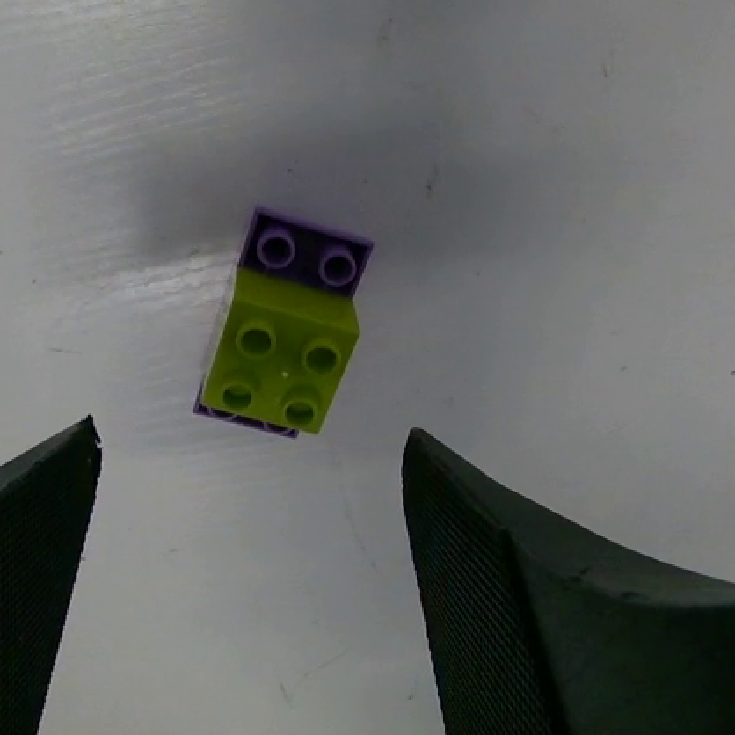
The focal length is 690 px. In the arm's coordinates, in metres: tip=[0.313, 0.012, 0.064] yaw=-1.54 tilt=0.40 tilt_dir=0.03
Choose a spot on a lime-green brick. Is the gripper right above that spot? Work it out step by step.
Lime-green brick: at (285, 347)
Going straight down, the gripper lands at: (250, 390)
Gap right in the picture ≈ 0.008 m
Gap up in the picture ≈ 0.011 m
Picture right, in the arm's axes = (cos(yaw), sin(yaw)) = (cos(-1.54), sin(-1.54)) = (0.031, -1.000)
Picture up, in the arm's axes = (-sin(yaw), cos(yaw)) = (1.000, 0.031)
Move = gap right × picture right + gap up × picture up = 0.008 × (0.031, -1.000) + 0.011 × (1.000, 0.031) = (0.011, -0.008) m
Goal = tip + move = (0.313, 0.012) + (0.011, -0.008) = (0.324, 0.004) m
Length of the move = √(0.011² + (-0.008)²) = 0.014 m
Lined up (within 0.02 m)? 0.014 < 0.02, so yes
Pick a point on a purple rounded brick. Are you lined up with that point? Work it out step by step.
Purple rounded brick: at (273, 245)
Going straight down, the gripper lands at: (250, 390)
Gap right in the picture ≈ 0.005 m
Gap up in the picture ≈ 0.029 m
Picture right, in the arm's axes = (cos(yaw), sin(yaw)) = (cos(-1.54), sin(-1.54)) = (0.031, -1.000)
Picture up, in the arm's axes = (-sin(yaw), cos(yaw)) = (1.000, 0.031)
Move = gap right × picture right + gap up × picture up = 0.005 × (0.031, -1.000) + 0.029 × (1.000, 0.031) = (0.029, -0.004) m
Goal = tip + move = (0.313, 0.012) + (0.029, -0.004) = (0.342, 0.008) m
Length of the move = √(0.029² + (-0.004)²) = 0.029 m
Lined up (within 0.02 m)? 0.029 ≥ 0.02, so no
